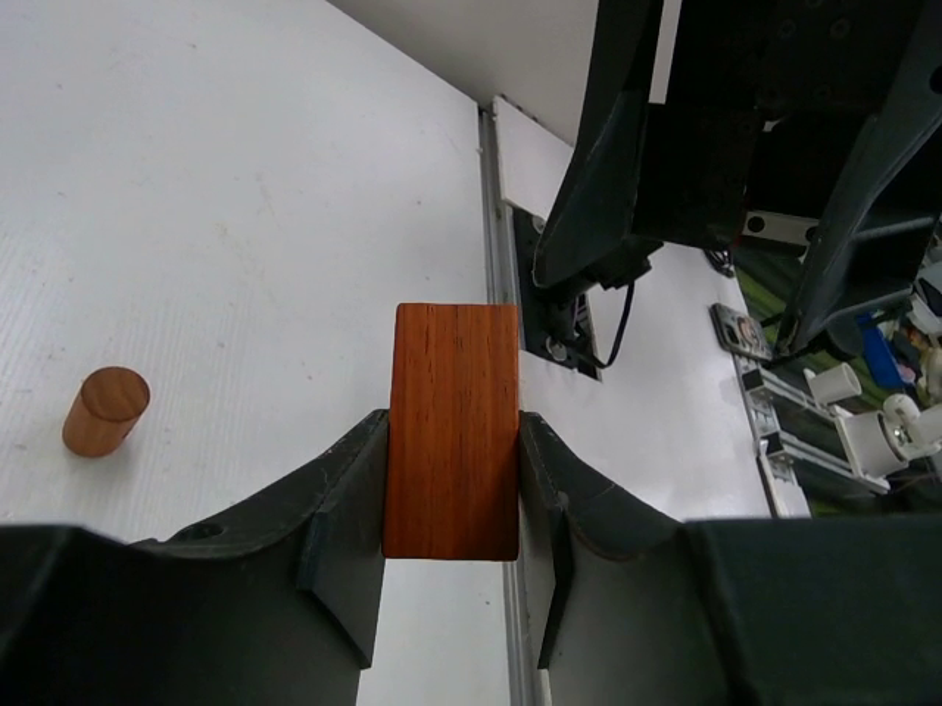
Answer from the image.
Does the block fit in 5 cm of space side to side?
=> yes
Report the longest visible dimension of the block.
=> around 5.8 cm
Tell me how far into the scene the block sits, measured from the camera.
=> around 12.8 cm
